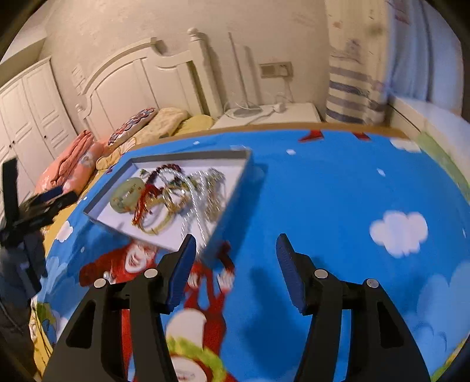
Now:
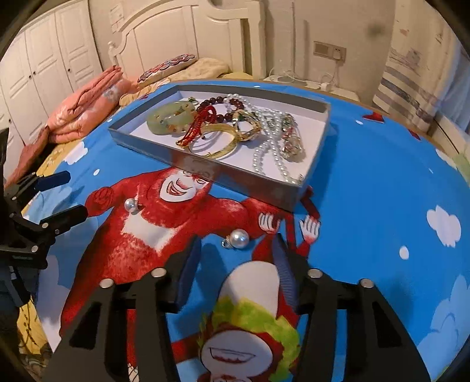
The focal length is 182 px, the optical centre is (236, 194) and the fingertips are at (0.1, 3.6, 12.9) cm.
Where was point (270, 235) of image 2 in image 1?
[195, 291]
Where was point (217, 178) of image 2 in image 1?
[159, 249]
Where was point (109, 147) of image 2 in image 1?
[88, 226]
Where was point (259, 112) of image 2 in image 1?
[189, 179]
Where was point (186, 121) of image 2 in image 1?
[136, 199]
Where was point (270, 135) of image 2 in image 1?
[196, 200]
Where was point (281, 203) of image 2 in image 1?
[202, 262]
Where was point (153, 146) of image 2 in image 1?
[113, 230]
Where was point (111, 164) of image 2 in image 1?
[91, 242]
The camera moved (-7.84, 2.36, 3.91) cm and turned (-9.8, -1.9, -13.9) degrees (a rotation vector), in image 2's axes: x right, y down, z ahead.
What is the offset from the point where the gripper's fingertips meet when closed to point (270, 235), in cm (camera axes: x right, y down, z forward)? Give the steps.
Same point in image 1: (195, 291)
Lens distortion: too large to triangulate
Depth by eye ~ 13.3 cm
Right of the camera ~ 2.6 cm
Down from the camera ~ 3.1 cm
Offset = (right, down, depth) - fingertips = (2.6, 3.1, 13.3) - (0.1, 3.6, 12.9) = (2.5, -0.5, 0.4) cm
Between the fingers? maybe
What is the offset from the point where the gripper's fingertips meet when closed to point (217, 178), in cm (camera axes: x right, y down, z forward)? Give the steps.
Same point in image 1: (159, 249)
Lens distortion: too large to triangulate
Depth by eye ~ 15.9 cm
Right of the camera = (x - centre x) * depth / focal length = (217 - 236) * 15.9 / 182 = -1.7 cm
Down from the camera = (y - centre y) * depth / focal length = (178 - 194) * 15.9 / 182 = -1.4 cm
Offset = (right, down, depth) - fingertips = (-1.7, -1.4, 15.9) - (0.1, 3.6, 12.9) = (-1.8, -5.0, 3.0) cm
Between the fingers? no
